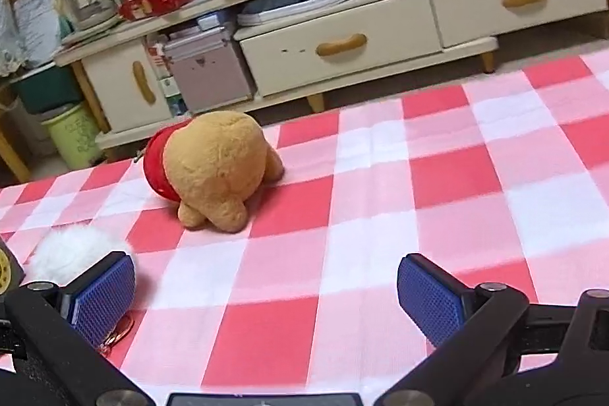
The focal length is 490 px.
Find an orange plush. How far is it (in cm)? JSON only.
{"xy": [209, 162], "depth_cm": 33.2}
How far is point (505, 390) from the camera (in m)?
0.055
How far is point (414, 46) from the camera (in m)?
1.263
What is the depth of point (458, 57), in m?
1.249
